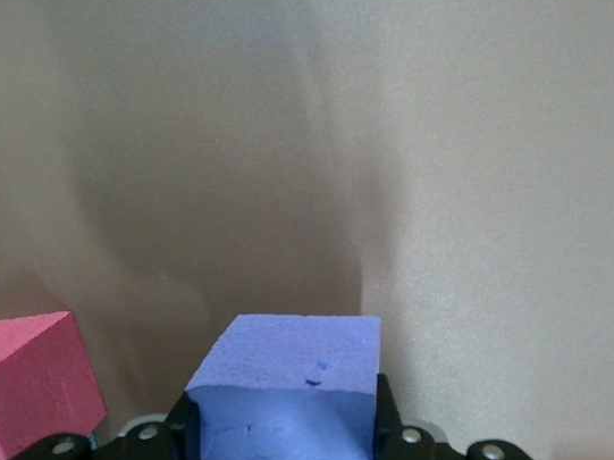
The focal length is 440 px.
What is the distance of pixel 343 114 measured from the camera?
0.610 ft

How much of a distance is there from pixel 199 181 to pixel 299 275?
6.2 cm

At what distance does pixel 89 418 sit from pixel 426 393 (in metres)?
0.17

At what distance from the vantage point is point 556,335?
0.20 metres

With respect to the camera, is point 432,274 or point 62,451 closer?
point 62,451

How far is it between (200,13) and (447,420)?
0.22 meters

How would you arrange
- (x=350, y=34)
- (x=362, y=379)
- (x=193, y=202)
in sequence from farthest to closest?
(x=193, y=202) → (x=350, y=34) → (x=362, y=379)

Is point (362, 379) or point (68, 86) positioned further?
point (68, 86)

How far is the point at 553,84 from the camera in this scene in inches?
6.95

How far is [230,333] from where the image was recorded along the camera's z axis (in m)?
0.16

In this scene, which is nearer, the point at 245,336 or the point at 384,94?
the point at 245,336

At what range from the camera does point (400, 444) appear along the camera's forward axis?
10.9 cm

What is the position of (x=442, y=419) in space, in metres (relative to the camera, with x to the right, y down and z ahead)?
(0.068, 0.095, 0.215)

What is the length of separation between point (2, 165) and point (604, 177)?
0.27 m

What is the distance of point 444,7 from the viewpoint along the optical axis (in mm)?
174

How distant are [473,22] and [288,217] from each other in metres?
0.11

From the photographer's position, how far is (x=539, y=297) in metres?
0.20

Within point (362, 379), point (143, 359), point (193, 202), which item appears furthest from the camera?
point (143, 359)

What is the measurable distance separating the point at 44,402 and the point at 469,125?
0.22 meters

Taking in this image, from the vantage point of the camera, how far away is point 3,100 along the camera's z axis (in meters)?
0.20

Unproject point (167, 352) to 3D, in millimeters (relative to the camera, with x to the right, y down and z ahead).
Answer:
(-69, 61, 218)

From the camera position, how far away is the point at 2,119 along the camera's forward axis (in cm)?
19.8

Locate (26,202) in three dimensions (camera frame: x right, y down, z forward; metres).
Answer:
(-0.129, -0.012, 0.206)
